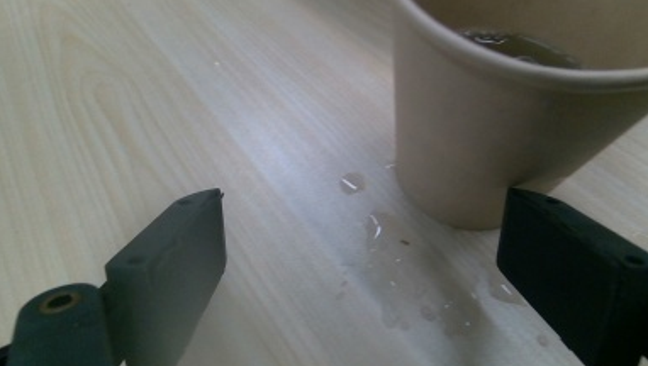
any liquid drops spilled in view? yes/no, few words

Yes, several clear drops

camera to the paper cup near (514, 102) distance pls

0.065 m

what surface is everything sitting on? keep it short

Light wood-grain tabletop

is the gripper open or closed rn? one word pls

Open

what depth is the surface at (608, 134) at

0.073 m

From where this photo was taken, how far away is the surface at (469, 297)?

0.118 m

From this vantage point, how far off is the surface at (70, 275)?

0.134 m

